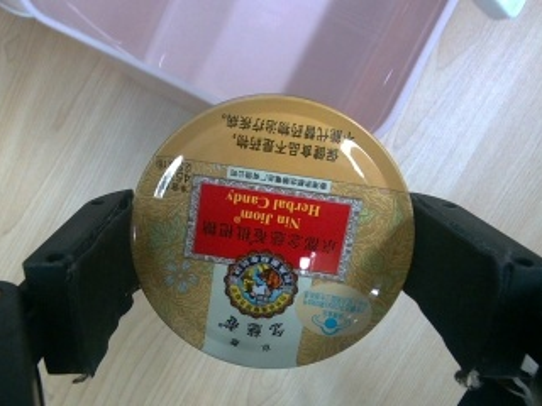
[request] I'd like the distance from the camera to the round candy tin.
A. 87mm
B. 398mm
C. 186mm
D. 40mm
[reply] A
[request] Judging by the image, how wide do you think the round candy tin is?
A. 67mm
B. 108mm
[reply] A
